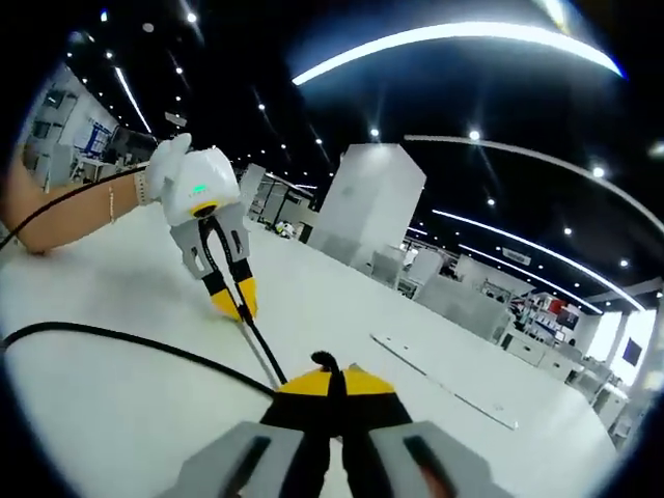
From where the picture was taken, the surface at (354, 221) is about 2.962 m away.
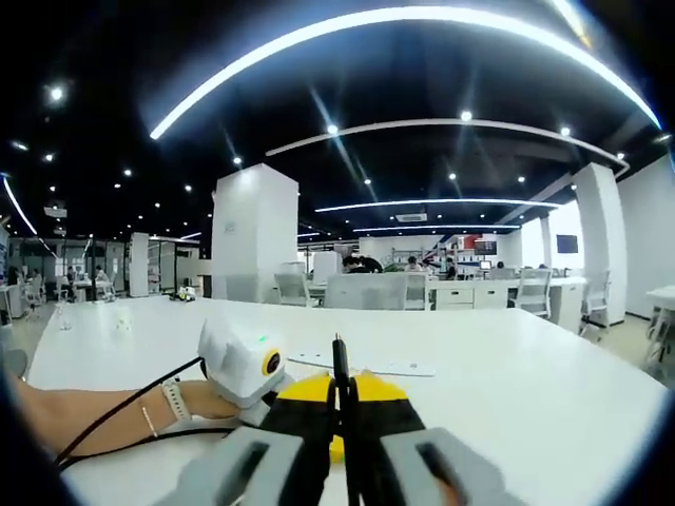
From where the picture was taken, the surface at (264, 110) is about 2.148 m away.
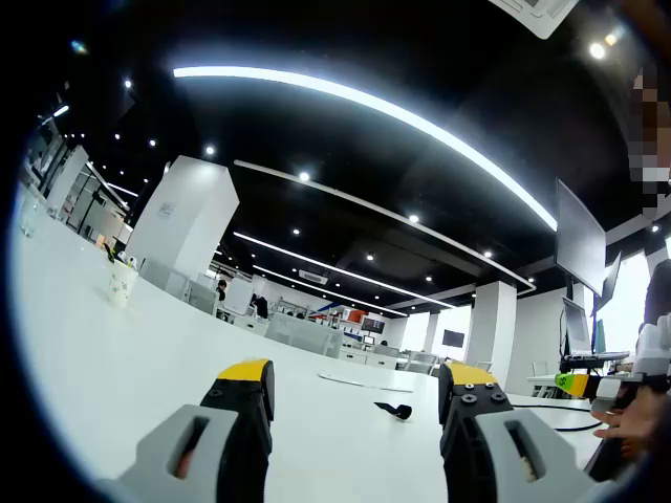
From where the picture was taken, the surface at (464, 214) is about 2.964 m away.
